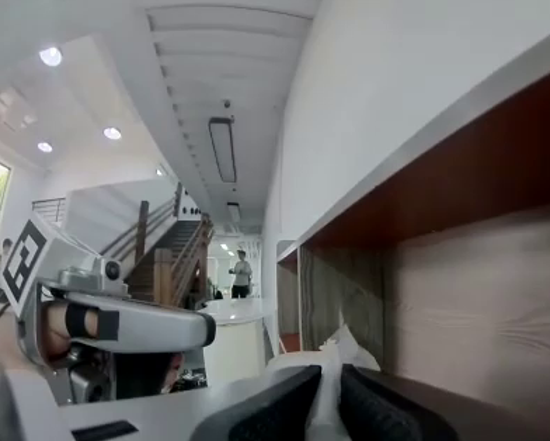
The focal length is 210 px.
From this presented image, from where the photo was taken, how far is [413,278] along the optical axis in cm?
22.3

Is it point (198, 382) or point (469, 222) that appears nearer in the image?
point (469, 222)

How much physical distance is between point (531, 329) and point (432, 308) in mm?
114

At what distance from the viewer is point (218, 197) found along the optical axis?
4.642m

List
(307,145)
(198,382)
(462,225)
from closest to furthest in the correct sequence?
(462,225) < (307,145) < (198,382)

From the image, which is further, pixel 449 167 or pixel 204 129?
pixel 204 129

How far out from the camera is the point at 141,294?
334.1 centimetres

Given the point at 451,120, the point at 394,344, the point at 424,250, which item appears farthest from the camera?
the point at 394,344

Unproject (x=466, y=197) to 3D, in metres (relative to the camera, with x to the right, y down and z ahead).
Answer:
(0.117, -0.021, 0.100)

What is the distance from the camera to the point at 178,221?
6115mm

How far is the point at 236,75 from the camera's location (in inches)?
73.13

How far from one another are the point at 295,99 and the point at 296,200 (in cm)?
83.6

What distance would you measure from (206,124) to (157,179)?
149.93 inches

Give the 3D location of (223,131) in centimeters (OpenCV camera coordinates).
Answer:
(-50.0, -84.0, 206.2)

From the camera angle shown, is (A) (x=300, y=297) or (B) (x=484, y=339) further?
(A) (x=300, y=297)

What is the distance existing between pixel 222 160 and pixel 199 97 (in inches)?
28.62

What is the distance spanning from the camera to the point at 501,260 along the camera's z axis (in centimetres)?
11.1

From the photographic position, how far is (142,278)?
3804 millimetres

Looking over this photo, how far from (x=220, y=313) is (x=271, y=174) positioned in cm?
226.1

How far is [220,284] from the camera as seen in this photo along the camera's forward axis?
5786 millimetres

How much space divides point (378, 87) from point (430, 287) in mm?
377

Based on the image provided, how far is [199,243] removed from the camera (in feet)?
14.550

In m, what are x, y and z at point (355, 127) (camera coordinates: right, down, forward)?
(0.169, -0.217, 0.450)
